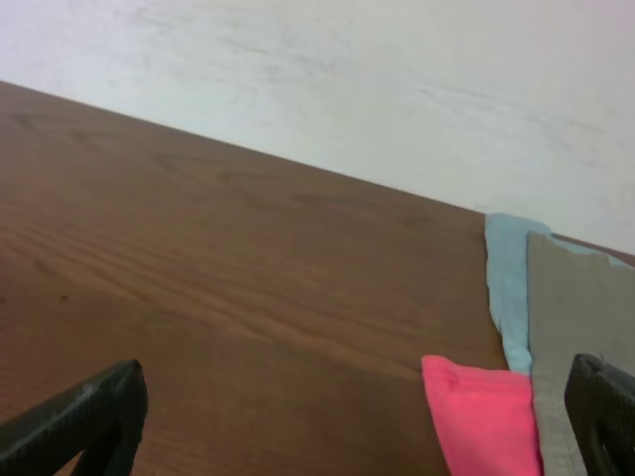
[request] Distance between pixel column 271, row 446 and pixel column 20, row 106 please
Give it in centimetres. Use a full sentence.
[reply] Pixel column 20, row 106 lies at a distance from pixel column 271, row 446 of about 61.0 centimetres.
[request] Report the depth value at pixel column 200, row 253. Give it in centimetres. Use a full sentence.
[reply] From where the picture was taken, pixel column 200, row 253 is about 40.9 centimetres away.
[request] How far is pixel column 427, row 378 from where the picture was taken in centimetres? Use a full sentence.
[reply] The picture puts pixel column 427, row 378 at a depth of 31.5 centimetres.
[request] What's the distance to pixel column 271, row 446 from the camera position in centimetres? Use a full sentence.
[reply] Pixel column 271, row 446 is at a depth of 26.0 centimetres.
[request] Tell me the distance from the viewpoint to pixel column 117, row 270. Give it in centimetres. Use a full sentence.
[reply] As far as I can tell, pixel column 117, row 270 is 37.0 centimetres from the camera.
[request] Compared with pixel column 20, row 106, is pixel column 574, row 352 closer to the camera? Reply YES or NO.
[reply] YES
